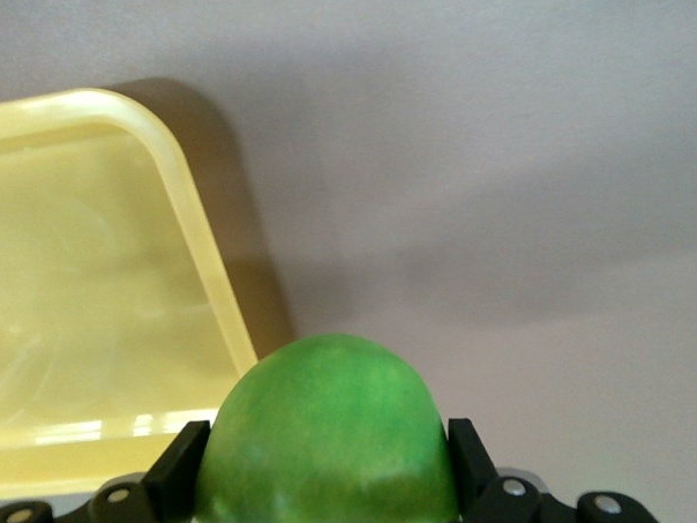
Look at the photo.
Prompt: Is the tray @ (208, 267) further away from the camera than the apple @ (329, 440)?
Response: yes

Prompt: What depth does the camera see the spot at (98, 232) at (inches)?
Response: 10.2 in

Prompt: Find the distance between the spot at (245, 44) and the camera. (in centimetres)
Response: 20.9 cm

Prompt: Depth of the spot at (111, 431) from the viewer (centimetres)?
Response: 33.9 cm

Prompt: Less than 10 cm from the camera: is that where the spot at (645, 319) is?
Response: no

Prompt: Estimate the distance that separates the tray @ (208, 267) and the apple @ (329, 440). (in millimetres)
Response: 142 mm

